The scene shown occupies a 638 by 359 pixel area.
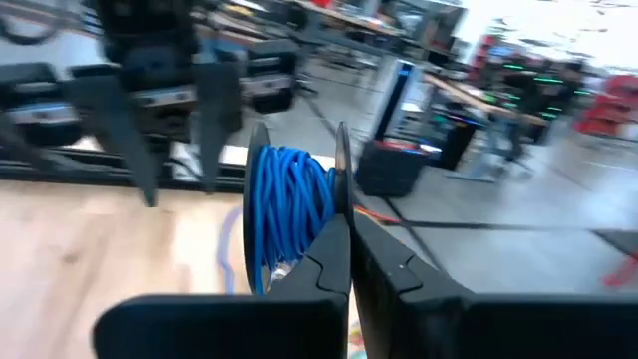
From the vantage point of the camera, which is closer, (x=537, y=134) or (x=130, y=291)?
(x=130, y=291)

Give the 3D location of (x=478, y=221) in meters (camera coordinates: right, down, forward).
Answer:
(1.251, 0.356, 2.489)

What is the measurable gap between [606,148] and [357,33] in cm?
454.5

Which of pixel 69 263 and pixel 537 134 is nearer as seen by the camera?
pixel 69 263

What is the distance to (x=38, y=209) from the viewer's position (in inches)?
16.66

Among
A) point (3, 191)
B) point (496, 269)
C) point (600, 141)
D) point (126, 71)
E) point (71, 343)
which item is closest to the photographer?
point (126, 71)

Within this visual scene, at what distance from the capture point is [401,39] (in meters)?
4.654

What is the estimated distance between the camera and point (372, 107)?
4475 mm

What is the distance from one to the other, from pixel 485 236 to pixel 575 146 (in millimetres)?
4645

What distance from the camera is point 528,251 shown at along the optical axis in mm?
2305

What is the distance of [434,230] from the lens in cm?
220.0

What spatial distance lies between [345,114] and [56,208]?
3.596 metres

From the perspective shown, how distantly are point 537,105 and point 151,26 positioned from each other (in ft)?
12.361

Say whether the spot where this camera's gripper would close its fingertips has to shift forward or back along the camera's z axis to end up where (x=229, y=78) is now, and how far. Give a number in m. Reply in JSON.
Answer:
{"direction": "forward", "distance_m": 0.095}

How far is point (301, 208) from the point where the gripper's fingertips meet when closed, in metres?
0.018

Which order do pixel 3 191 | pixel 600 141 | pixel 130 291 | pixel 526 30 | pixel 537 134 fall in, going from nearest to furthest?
1. pixel 130 291
2. pixel 3 191
3. pixel 537 134
4. pixel 526 30
5. pixel 600 141

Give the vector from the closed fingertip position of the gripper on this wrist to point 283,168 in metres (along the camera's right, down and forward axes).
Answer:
(-0.023, -0.021, 0.006)

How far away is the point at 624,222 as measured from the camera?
10.874 ft

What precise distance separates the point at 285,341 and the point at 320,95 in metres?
4.421

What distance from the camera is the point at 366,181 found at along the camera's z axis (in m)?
2.257

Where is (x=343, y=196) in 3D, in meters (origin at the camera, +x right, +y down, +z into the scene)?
(0.008, 0.007, 0.106)

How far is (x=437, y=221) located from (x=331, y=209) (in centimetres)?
237.6

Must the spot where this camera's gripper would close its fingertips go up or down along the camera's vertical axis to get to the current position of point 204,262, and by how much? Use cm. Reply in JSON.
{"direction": "down", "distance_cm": 9.7}

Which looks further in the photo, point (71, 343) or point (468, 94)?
point (468, 94)

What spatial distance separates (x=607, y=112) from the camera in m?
4.862

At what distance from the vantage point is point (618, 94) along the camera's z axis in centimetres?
474.1

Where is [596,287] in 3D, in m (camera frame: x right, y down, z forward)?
(1.864, 0.745, 2.115)
